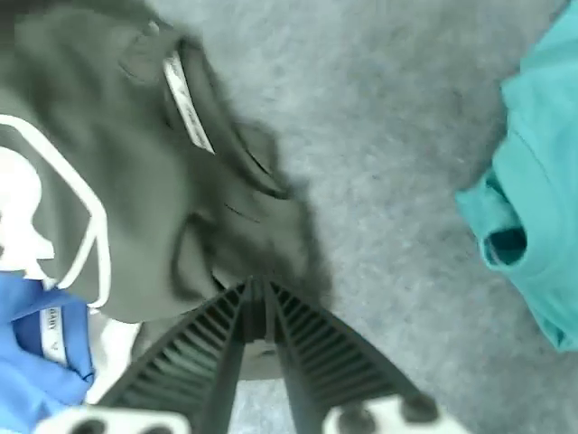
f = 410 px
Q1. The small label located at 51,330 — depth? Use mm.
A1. 237

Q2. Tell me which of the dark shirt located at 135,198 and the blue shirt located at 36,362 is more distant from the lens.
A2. blue shirt

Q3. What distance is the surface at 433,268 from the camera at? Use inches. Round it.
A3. 10

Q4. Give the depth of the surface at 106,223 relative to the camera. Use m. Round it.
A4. 0.18

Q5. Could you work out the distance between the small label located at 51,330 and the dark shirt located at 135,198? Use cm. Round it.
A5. 11

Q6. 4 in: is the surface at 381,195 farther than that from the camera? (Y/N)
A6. Y

